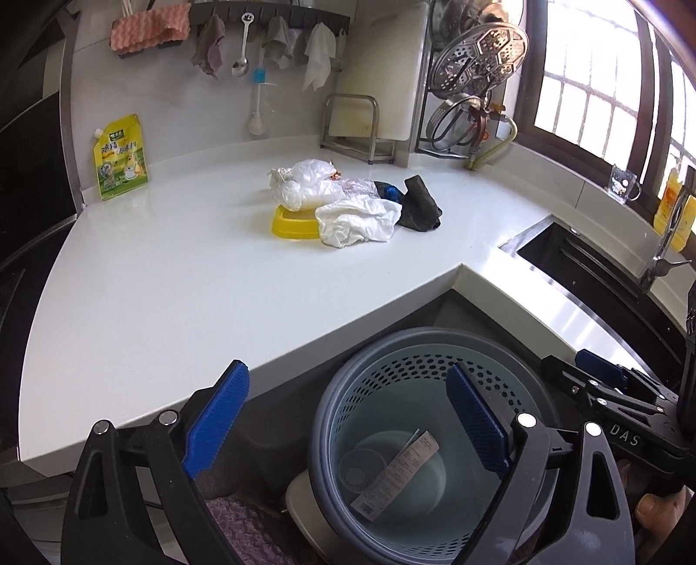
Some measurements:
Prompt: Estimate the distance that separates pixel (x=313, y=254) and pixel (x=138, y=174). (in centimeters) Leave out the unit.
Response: 50.7

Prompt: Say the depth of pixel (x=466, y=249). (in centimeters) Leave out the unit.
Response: 31.1

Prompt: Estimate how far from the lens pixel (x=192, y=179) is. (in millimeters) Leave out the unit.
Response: 448

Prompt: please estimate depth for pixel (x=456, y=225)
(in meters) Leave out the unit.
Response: 0.364

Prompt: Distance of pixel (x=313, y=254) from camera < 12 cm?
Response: No.

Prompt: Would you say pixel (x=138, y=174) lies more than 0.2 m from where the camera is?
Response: Yes.

